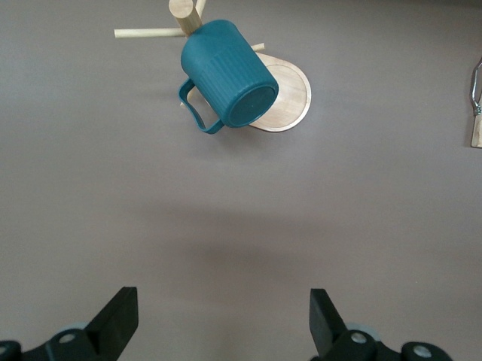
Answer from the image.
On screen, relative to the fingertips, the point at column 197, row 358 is lower.
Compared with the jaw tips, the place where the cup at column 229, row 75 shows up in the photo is higher.
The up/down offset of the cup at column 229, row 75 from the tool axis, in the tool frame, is 0.165 m up.
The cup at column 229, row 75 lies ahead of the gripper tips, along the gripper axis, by 0.164 m.
